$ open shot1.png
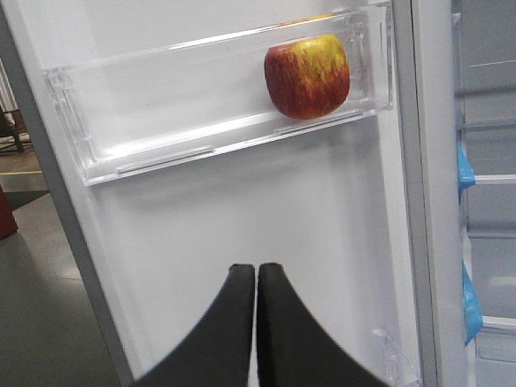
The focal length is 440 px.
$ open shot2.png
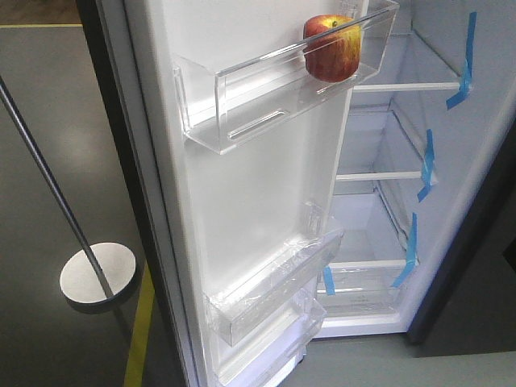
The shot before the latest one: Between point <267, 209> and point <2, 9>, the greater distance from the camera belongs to point <267, 209>.
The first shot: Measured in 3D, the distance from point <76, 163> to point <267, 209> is 18 centimeters.
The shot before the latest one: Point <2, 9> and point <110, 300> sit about 26 centimeters from each other.
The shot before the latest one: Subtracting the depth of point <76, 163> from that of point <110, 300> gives 6 centimeters.
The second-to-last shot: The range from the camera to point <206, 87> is 39 centimeters.
